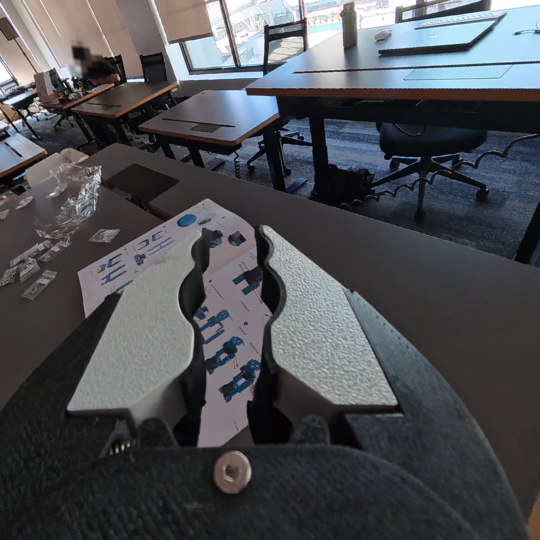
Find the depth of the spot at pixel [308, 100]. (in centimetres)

127.7 centimetres

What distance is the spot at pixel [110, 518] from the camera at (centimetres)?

4.5 centimetres

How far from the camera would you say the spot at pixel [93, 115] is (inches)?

110.8 inches

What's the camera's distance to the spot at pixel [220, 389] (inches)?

13.2 inches

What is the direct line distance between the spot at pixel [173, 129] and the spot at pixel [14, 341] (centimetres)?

207.7 centimetres

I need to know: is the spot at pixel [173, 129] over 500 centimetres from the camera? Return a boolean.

false

